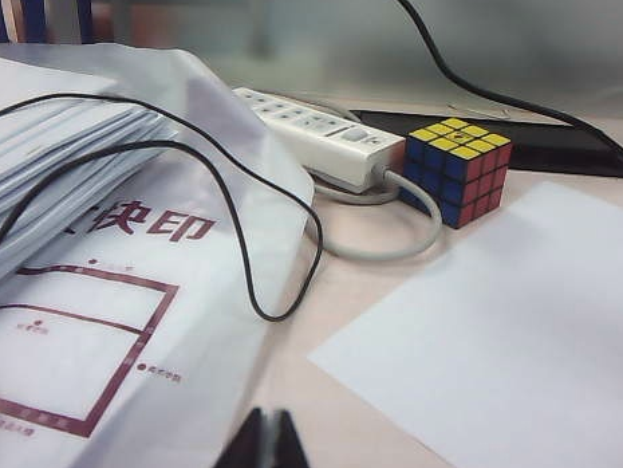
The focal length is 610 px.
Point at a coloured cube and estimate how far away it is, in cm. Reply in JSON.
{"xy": [456, 160], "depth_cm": 42.9}
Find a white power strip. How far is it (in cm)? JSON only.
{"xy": [349, 153], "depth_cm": 46.0}
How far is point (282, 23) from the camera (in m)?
0.649
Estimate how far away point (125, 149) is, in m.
0.381
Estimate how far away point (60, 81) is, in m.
0.428
